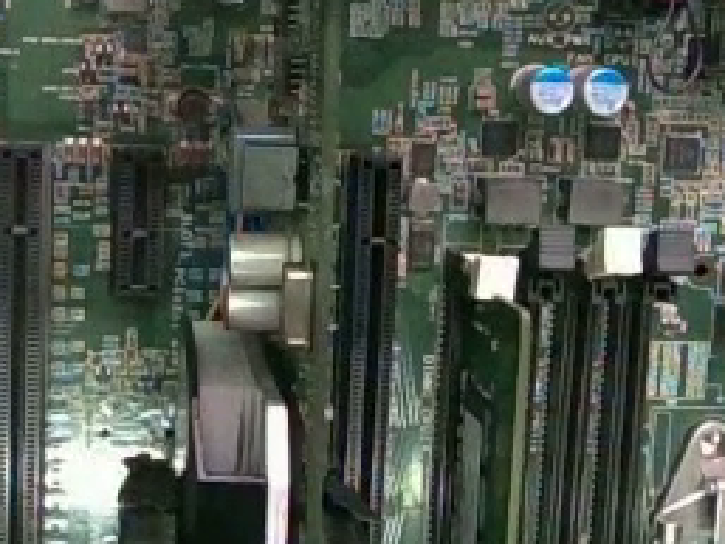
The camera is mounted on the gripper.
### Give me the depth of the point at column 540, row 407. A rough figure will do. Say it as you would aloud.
twenty-one centimetres

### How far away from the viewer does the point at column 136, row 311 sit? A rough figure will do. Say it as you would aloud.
twenty centimetres

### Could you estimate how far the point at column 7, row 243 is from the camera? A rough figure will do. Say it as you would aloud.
nineteen centimetres

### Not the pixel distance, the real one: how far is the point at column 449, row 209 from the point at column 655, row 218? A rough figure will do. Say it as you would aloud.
four centimetres

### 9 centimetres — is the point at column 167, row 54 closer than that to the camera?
no

